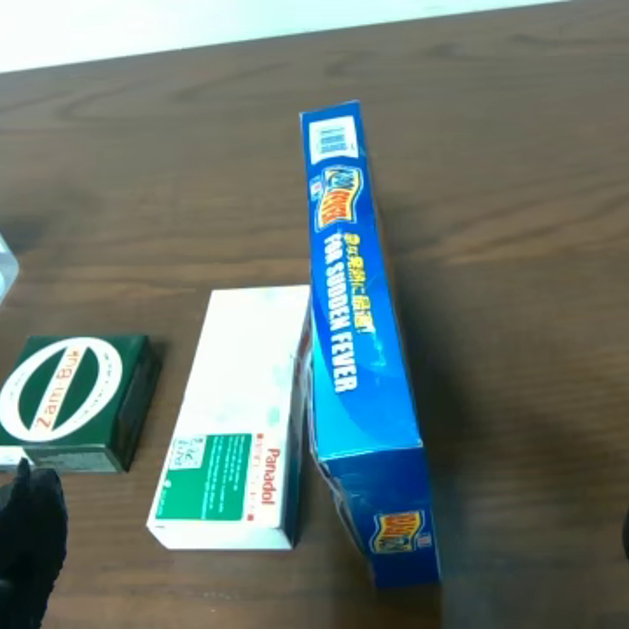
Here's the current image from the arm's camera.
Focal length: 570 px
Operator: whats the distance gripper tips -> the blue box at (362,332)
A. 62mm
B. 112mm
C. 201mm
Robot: A. 62mm
